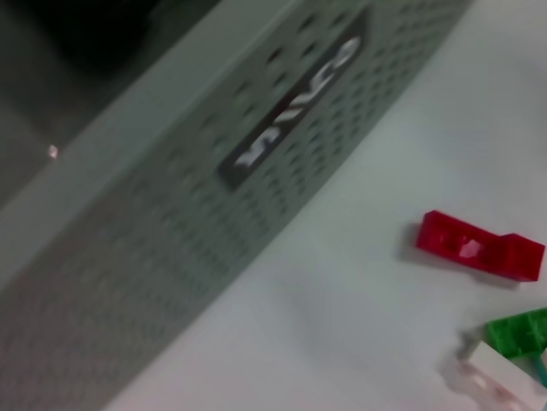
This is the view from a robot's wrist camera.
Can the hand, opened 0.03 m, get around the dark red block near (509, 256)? yes
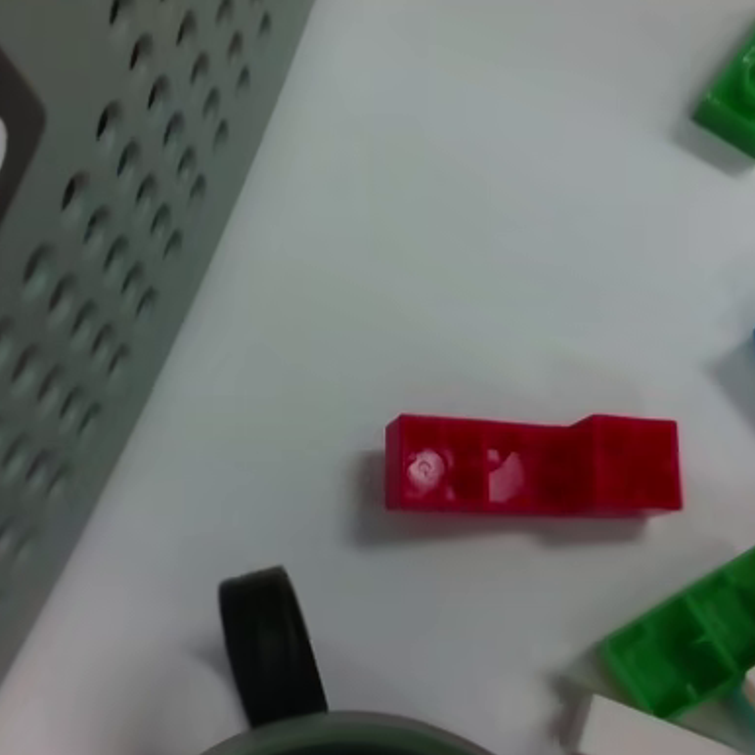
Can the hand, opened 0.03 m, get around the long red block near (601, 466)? yes
